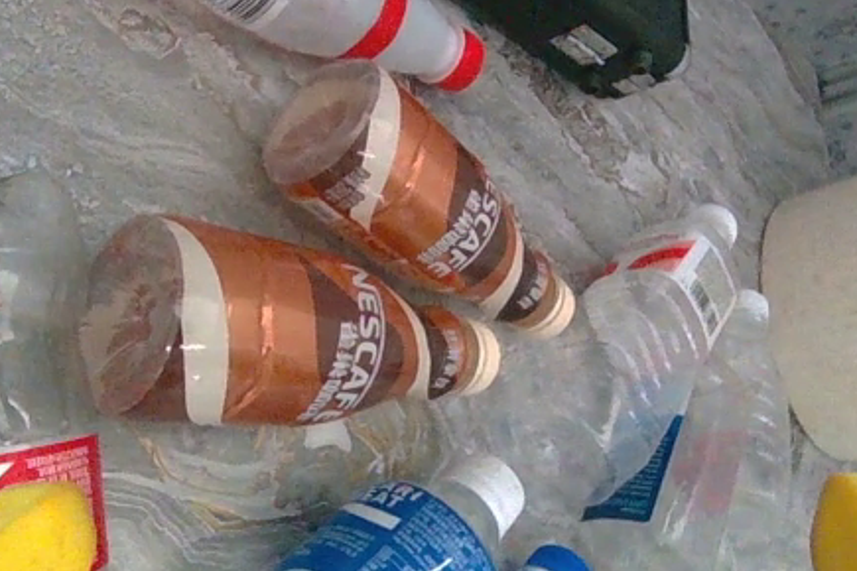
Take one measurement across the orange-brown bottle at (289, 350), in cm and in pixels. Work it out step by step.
Real size ~ 5.2 cm
Edges: (281, 421), (302, 247)
Size in the image = sqrt((302 - 281)**2 + (421 - 247)**2) = 175 px
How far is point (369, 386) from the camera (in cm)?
24.8
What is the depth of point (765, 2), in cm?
73.8
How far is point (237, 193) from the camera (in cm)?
28.8
